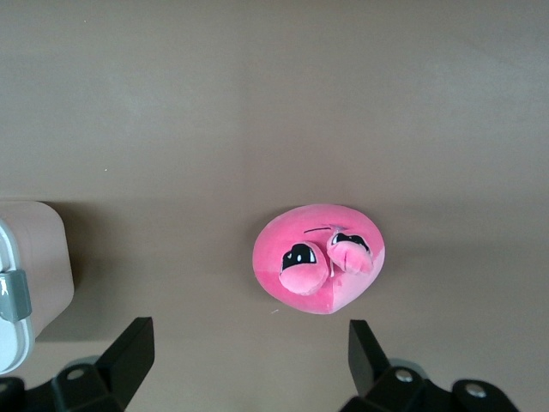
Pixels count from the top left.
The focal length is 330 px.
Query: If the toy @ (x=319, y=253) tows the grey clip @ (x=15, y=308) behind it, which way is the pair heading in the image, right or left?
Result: right
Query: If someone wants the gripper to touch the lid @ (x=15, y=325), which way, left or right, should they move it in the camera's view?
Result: left
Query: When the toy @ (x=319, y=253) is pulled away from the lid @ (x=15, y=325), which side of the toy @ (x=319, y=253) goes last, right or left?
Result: left
